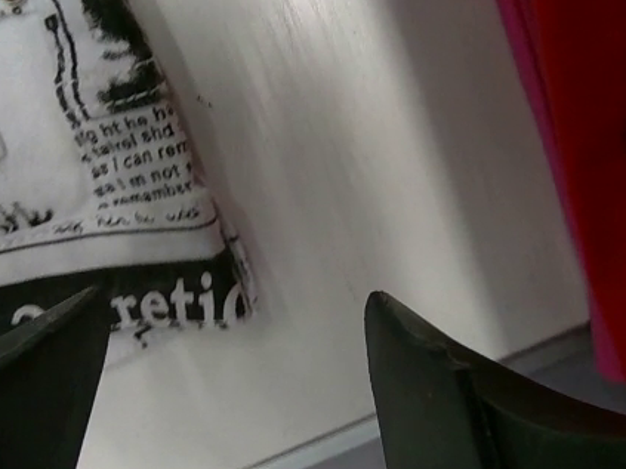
**Is it the case that the surface at x=536, y=404 is closer to the camera than the surface at x=381, y=18? Return a boolean.**
true

**Is the surface at x=80, y=360 nearer to the camera than the surface at x=234, y=73, or the other way round?**
surface at x=80, y=360

**In terms of depth, which comes first from the camera: the surface at x=459, y=437 or the surface at x=355, y=145?**
surface at x=459, y=437

